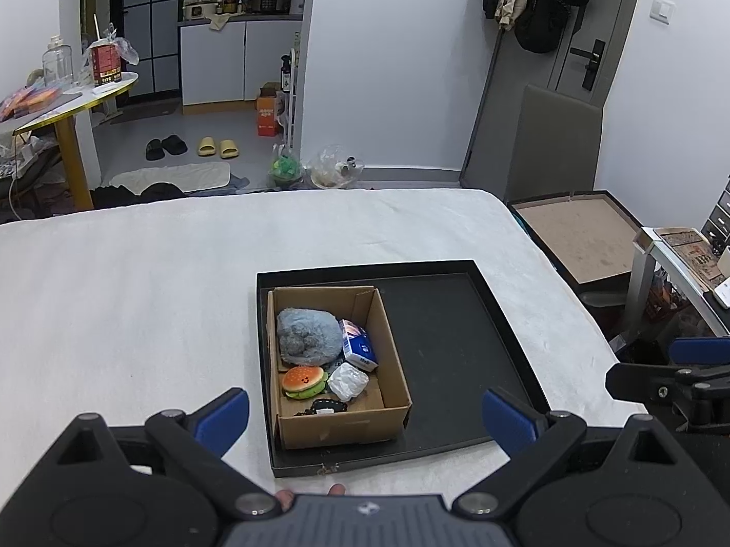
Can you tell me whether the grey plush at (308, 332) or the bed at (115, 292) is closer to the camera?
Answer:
grey plush
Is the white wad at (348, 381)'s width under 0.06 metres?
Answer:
yes
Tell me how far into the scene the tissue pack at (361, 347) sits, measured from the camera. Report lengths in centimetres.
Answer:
53.3
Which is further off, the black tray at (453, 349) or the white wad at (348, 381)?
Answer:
black tray
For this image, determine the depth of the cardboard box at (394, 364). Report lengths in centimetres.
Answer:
47.5
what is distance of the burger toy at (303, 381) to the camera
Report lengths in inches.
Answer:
19.4
